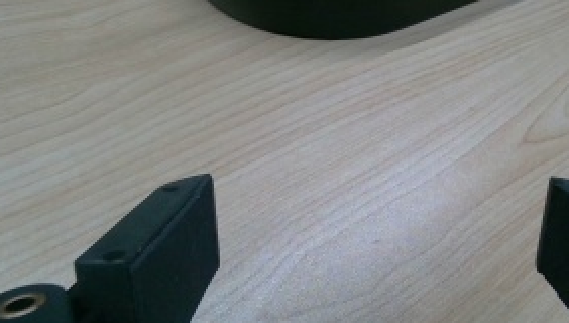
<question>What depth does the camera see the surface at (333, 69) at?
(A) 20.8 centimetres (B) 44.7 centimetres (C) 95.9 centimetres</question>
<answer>(A) 20.8 centimetres</answer>
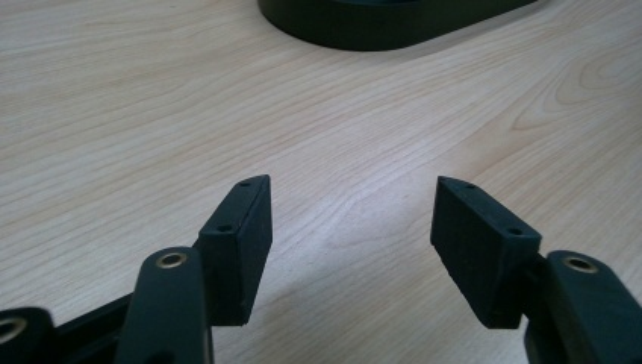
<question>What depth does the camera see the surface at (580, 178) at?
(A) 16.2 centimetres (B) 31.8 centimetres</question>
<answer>(A) 16.2 centimetres</answer>
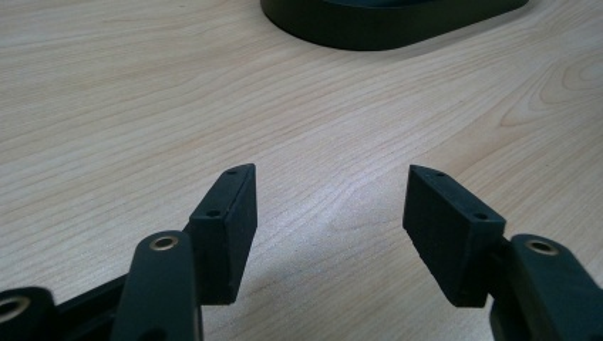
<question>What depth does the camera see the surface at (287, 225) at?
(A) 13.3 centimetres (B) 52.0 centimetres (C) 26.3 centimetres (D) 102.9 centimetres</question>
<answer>(A) 13.3 centimetres</answer>
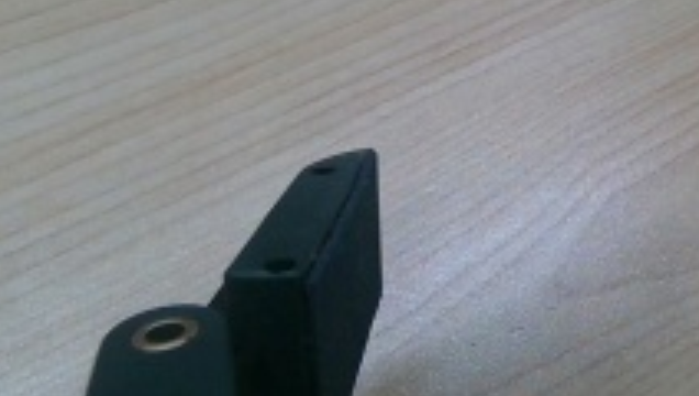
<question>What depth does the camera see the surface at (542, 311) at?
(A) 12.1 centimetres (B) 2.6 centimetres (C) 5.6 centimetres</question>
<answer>(A) 12.1 centimetres</answer>
